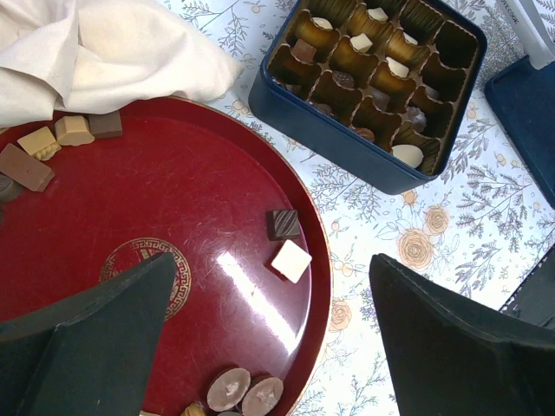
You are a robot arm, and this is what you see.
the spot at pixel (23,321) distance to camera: 8 centimeters
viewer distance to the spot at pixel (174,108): 31 centimeters
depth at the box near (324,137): 33 centimeters
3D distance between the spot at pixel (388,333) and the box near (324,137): 23 centimeters
